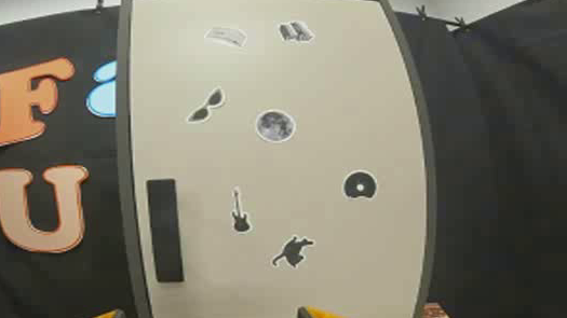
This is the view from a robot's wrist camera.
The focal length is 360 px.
What's the straight distance from the surface at (432, 218) over to the cabinet door at (280, 197), in inches? Number only.
Answer: 8.6
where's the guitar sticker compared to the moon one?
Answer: The guitar sticker is below the moon sticker, a bit to the left.
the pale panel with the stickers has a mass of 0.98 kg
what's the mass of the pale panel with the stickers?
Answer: 0.98 kg
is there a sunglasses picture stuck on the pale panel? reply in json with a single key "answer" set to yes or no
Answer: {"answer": "yes"}
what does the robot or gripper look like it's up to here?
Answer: It seems to be approaching a pale door-like panel with a dark handle, maybe to open it.
